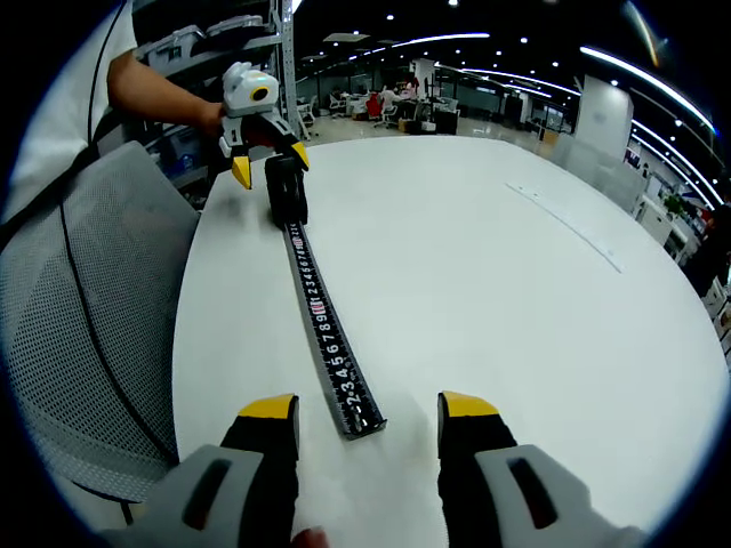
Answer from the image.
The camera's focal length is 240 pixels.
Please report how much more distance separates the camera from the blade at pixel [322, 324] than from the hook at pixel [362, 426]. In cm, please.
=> 5.6 centimetres
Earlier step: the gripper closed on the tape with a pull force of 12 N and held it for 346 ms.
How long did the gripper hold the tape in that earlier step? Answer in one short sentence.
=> It held the tape for 346 ms.
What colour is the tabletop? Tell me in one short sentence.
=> The tabletop is white.
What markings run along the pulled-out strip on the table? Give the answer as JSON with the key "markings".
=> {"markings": "numbers and graduation lines"}
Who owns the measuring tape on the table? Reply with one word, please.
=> Unknown
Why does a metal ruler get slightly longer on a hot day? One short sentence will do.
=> Metal expands when heated because its atoms vibrate more and move slightly further apart.
